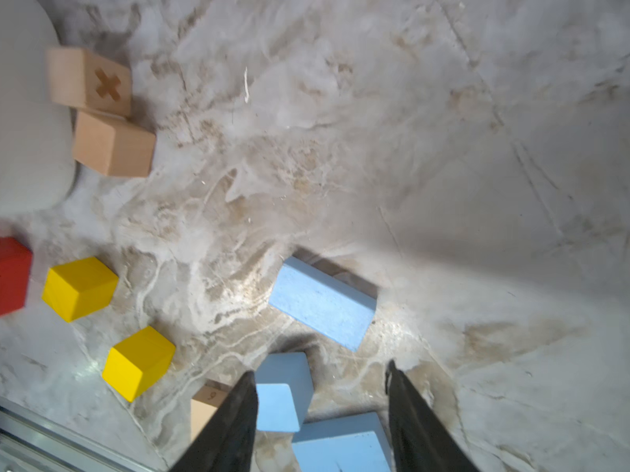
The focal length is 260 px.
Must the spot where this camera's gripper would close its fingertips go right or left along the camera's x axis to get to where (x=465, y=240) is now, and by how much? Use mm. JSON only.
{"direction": "right", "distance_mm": 78}

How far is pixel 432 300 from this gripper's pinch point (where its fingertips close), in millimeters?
87

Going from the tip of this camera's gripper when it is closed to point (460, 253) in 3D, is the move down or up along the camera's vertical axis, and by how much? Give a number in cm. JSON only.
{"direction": "up", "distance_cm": 4.1}

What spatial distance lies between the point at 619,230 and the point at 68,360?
0.413m

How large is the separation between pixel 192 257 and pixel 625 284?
25.0 centimetres

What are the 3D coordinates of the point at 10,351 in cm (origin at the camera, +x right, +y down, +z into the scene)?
(-30.8, 10.9, 27.9)

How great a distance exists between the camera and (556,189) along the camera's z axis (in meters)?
0.126

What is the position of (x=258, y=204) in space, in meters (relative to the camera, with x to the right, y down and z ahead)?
(-0.036, -0.019, 0.173)

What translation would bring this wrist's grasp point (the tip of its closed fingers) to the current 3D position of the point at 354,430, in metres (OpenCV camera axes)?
(0.022, 0.064, 0.071)

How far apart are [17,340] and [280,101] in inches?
13.54

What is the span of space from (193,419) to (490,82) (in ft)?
0.902

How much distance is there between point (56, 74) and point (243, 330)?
188 mm

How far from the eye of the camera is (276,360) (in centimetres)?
17.5

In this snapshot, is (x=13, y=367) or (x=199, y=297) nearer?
(x=199, y=297)

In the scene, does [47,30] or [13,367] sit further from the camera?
[13,367]

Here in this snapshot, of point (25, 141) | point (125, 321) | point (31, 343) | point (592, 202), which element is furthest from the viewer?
point (31, 343)

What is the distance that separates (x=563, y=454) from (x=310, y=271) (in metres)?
0.172

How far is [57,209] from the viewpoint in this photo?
0.738 ft

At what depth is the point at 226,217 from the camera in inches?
7.13

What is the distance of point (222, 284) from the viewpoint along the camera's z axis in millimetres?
191

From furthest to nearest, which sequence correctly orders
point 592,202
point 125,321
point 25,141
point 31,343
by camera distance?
point 31,343
point 125,321
point 25,141
point 592,202

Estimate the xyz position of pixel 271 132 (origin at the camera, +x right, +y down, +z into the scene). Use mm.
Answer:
(-26, -59, 162)

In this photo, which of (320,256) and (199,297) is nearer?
(320,256)

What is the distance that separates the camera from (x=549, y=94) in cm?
12.1

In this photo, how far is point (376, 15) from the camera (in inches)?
5.35

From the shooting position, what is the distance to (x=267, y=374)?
0.164m

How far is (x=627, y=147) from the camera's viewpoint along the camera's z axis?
11.6 cm
